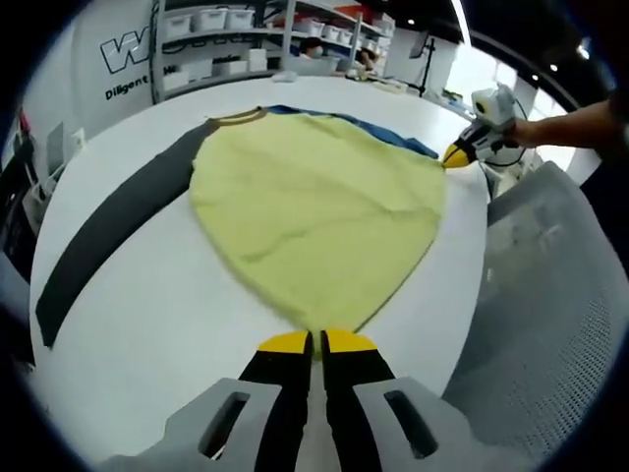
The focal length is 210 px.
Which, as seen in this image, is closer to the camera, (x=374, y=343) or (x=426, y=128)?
(x=374, y=343)

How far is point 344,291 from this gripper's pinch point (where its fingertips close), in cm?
3.4

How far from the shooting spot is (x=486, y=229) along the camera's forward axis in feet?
0.761

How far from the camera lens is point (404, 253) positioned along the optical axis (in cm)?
18.1

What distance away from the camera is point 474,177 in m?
0.348

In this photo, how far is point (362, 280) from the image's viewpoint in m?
0.157

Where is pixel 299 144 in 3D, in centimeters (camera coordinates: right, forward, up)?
(-2.9, 29.6, 13.9)

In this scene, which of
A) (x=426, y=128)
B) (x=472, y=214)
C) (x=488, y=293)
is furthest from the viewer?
(x=426, y=128)

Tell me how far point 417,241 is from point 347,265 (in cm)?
8.2

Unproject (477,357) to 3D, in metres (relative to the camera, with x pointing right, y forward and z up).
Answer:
(0.133, 0.114, -0.102)

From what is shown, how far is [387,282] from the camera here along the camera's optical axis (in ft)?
0.520

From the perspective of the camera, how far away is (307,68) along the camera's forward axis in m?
1.171

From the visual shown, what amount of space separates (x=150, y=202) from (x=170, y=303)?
0.137 m

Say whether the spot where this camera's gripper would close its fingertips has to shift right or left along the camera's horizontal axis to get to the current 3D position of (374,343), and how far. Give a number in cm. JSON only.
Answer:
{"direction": "right", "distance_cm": 4.1}

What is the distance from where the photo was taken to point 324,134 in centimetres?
33.5

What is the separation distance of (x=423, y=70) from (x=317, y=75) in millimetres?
1223

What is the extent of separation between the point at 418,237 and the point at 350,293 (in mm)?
100

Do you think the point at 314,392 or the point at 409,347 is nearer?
the point at 314,392

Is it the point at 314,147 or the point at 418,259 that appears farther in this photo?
the point at 314,147

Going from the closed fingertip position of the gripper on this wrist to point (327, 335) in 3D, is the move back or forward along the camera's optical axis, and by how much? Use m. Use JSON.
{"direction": "back", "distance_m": 0.028}

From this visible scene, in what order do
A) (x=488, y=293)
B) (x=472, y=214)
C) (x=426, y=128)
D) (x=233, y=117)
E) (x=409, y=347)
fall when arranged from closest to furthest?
(x=409, y=347) → (x=488, y=293) → (x=472, y=214) → (x=233, y=117) → (x=426, y=128)

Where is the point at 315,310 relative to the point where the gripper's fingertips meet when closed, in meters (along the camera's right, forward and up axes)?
(0.001, 0.012, -0.001)

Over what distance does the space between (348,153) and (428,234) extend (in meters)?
0.169

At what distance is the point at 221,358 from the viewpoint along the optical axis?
106 millimetres

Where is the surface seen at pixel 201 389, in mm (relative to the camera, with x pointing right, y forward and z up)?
(-73, 88, -97)

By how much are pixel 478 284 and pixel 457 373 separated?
10.0 centimetres

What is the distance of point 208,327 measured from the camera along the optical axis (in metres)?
0.117
